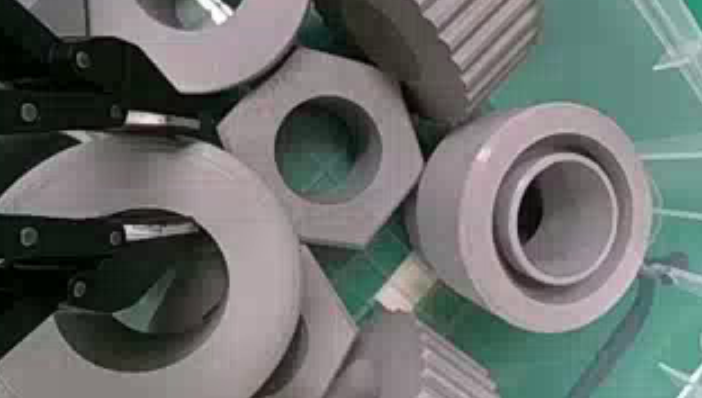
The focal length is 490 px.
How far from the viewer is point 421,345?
214 mm

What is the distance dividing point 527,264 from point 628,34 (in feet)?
0.33

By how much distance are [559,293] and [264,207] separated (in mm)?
132

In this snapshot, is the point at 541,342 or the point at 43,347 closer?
the point at 43,347

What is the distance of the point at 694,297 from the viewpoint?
20.3 cm

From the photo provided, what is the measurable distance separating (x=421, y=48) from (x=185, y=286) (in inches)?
5.90

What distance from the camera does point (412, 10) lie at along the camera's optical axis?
17.7 cm

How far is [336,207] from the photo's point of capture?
22.5cm

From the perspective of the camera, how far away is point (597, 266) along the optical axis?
8.33 inches

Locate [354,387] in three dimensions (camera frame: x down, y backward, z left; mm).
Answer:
(91, -239, -2)

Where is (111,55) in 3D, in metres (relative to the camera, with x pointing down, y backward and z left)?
(-0.037, -0.126, 0.060)

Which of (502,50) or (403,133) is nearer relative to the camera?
(502,50)

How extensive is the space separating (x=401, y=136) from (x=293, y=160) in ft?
0.24

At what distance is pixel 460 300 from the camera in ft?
0.99

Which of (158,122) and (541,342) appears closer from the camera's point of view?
(158,122)

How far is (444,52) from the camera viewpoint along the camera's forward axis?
0.18 m

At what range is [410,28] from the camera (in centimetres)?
18.9
